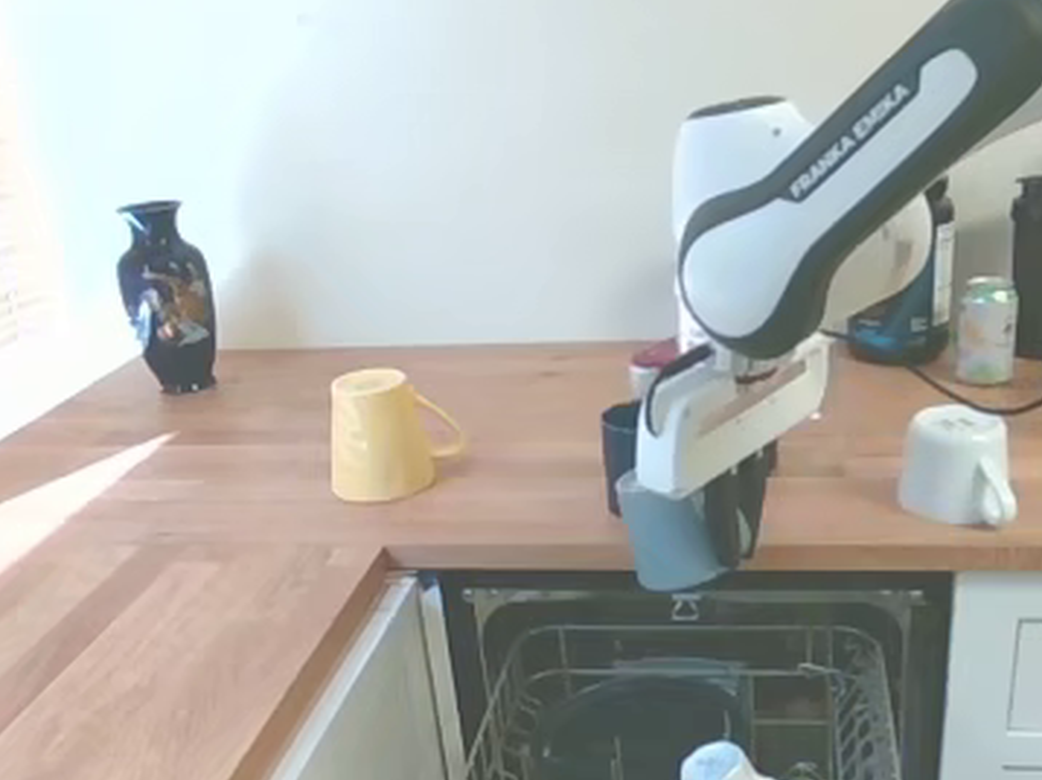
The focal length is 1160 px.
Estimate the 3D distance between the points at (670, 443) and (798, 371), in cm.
15.5
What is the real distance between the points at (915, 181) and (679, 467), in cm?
27.9
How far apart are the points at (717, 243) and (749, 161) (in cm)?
11.3
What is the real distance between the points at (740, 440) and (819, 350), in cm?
10.8
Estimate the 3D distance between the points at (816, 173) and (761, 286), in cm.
7.1
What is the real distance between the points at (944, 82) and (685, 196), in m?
0.246
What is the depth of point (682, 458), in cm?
81.0
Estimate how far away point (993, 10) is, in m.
0.547
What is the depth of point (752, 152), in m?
0.752
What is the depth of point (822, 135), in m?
0.617
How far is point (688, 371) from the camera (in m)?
0.812
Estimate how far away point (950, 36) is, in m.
0.559
